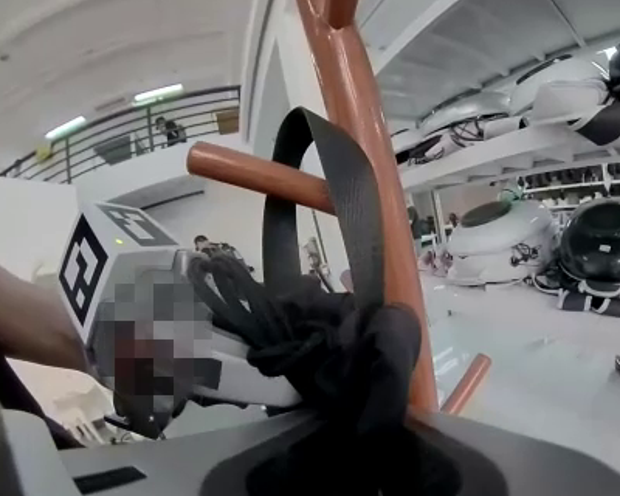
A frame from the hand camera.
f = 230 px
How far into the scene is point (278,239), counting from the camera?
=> around 157 mm
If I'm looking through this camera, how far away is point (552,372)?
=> around 529 mm
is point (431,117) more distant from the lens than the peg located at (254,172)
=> yep
